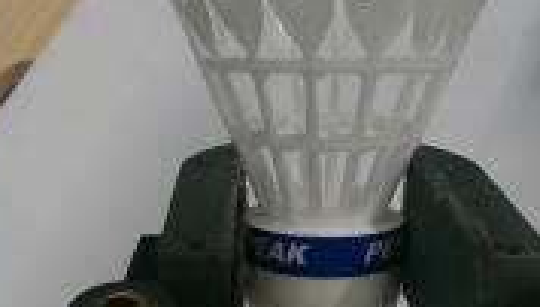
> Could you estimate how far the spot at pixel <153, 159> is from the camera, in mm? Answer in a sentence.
The spot at pixel <153, 159> appears at a camera distance of 384 mm.
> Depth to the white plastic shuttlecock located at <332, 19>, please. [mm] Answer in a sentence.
The depth of the white plastic shuttlecock located at <332, 19> is 69 mm.
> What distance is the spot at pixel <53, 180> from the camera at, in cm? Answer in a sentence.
The spot at pixel <53, 180> lies at roughly 38.7 cm from the camera.
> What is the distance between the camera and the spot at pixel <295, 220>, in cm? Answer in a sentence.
Seen from the camera, the spot at pixel <295, 220> lies at a depth of 8.7 cm.
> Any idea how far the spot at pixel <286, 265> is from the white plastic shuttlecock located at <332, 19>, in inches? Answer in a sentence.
Taking depth into account, the spot at pixel <286, 265> and the white plastic shuttlecock located at <332, 19> are 1.4 in apart.
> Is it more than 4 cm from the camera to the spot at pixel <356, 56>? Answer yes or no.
yes
